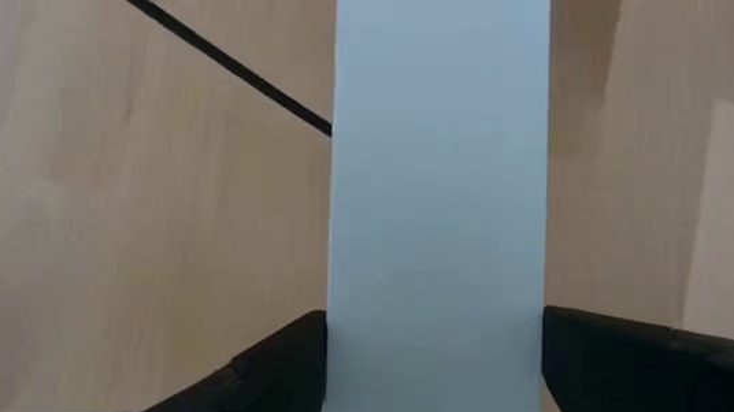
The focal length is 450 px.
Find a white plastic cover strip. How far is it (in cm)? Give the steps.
Pixel: (437, 259)
Edge pixels: (331, 243), (544, 249)
Size in the image = sqrt((544 - 331)^2 + (249 - 243)^2) = 213 px
Physical size: about 5.0 cm
Depth = focal length * physical size / size in the image = 450 * 5.0 / 213 = 10.6 cm
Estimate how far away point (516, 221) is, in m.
0.104
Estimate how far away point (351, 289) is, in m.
0.102
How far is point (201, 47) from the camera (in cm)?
16.0
